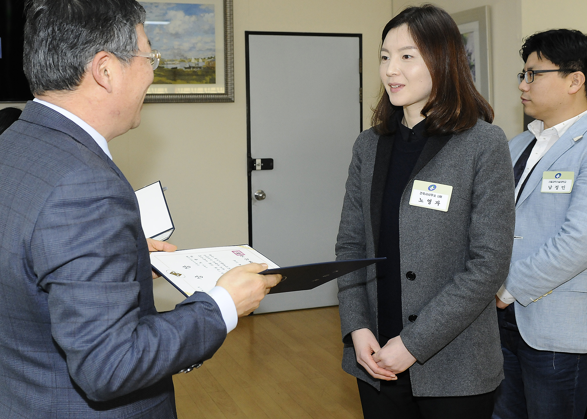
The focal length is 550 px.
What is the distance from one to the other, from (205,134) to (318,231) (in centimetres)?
133

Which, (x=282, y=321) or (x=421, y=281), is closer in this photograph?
(x=421, y=281)

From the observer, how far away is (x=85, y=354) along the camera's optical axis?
805mm

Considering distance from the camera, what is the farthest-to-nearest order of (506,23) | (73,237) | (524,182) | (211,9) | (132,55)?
(211,9) > (506,23) > (524,182) > (132,55) > (73,237)

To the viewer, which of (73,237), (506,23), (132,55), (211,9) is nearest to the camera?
(73,237)

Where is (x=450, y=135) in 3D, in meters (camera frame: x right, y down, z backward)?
(0.41, -0.19, -1.44)

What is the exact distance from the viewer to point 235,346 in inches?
161

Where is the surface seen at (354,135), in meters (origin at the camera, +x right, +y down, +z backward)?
(0.56, -0.67, -5.05)

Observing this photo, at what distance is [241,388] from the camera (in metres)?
3.34

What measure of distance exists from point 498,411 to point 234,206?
3119 millimetres

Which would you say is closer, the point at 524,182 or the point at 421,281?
the point at 421,281

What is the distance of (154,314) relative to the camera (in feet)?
3.24

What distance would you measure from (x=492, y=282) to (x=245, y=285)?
69 centimetres

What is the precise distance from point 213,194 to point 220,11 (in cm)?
154

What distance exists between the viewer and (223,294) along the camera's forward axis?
3.18ft

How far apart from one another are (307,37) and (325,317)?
2461 mm

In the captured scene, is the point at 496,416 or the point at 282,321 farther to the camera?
the point at 282,321

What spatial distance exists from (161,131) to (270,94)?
99 cm

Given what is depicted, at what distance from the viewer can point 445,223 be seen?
1393mm

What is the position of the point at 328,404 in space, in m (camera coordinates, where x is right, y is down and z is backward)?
(0.20, 1.11, -3.10)

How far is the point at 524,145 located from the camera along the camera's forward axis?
220 cm

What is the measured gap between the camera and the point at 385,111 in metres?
1.62

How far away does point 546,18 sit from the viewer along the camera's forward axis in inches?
145
